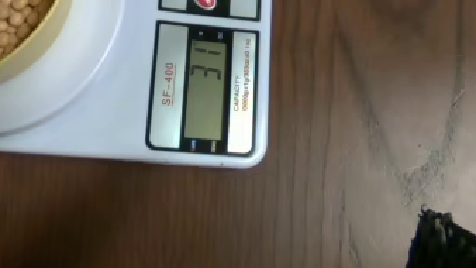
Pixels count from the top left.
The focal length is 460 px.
[INFO] the display located at (x=206, y=52) long side: 5 cm.
[INFO] the display located at (x=206, y=52) depth (from camera): 24 cm.
[INFO] Euclidean the white scale located at (x=144, y=89)–the display located at (x=206, y=52): 4 cm.
[INFO] the display located at (x=206, y=52) physical width: 2 cm.
